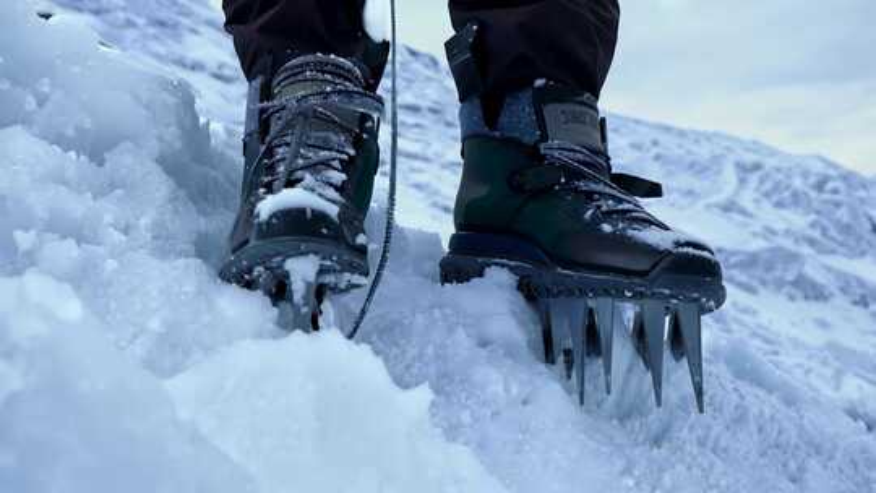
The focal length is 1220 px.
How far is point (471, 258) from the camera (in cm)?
120.9
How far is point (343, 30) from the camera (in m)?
1.241
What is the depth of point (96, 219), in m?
0.996
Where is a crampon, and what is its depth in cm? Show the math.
Position in the image: (597, 312)
Edges: (445, 260), (701, 344)
Size in the image = √((701 - 445)² + (344 - 260)²) = 269 px
Real size ≈ 24.5 cm
Depth = focal length · real size / size in the image = 1220 · 24.5 / 269 = 111.1 cm
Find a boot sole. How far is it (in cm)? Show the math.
Position in the image: (571, 279)
Edges: (445, 257), (724, 299)
Size in the image = √((724 - 445)² + (299 - 257)²) = 282 px
Real size ≈ 26.5 cm
Depth = focal length · real size / size in the image = 1220 · 26.5 / 282 = 114.6 cm
